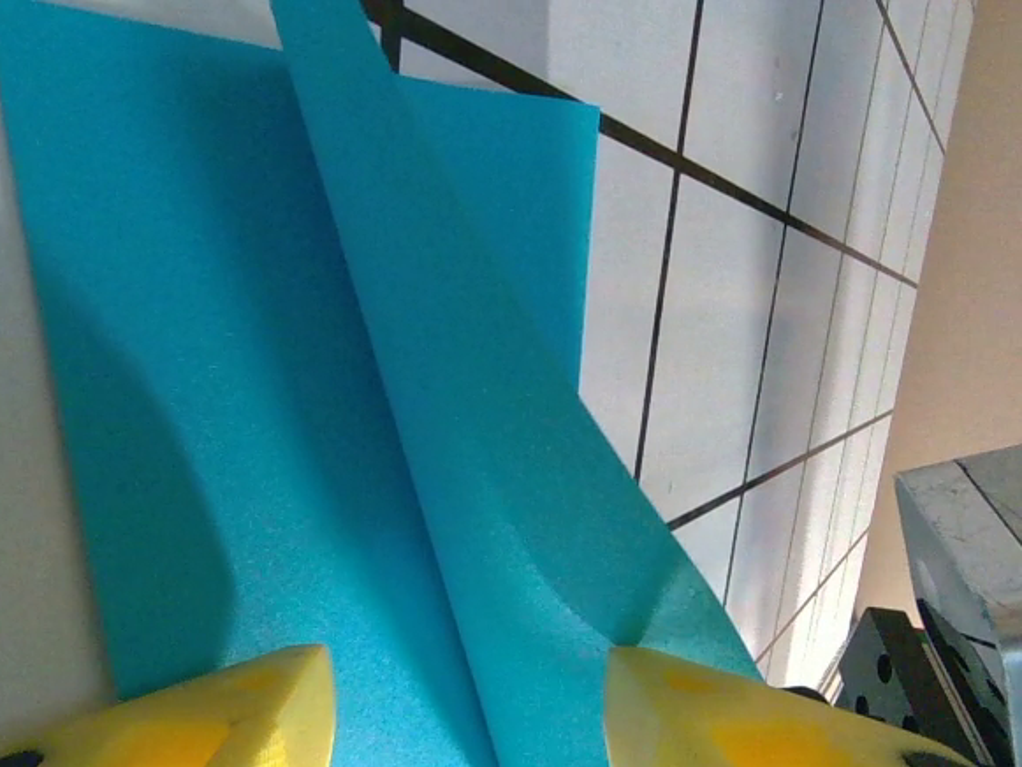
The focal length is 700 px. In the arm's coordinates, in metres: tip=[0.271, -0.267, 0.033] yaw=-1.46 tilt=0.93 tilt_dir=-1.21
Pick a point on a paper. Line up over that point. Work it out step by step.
Paper: at (248, 442)
Spot straight below the gripper: (348, 624)
Error right in the image ≈ -0.015 m
Error up in the image ≈ 0.032 m
Image right, in the arm's axes = (cos(yaw), sin(yaw)) = (cos(-1.46), sin(-1.46)) = (0.111, -0.994)
Image up, in the arm's axes = (-sin(yaw), cos(yaw)) = (0.994, 0.111)
Move = error right × image right + error up × image up = -0.015 × (0.111, -0.994) + 0.032 × (0.994, 0.111) = (0.030, 0.018) m
New position = tip + move = (0.271, -0.267) + (0.030, 0.018) = (0.301, -0.249) m
Length of the move = √(0.030² + 0.018²) = 0.035 m
Lined up before moving (within 0.02 m)? 0.035 ≥ 0.02, so no
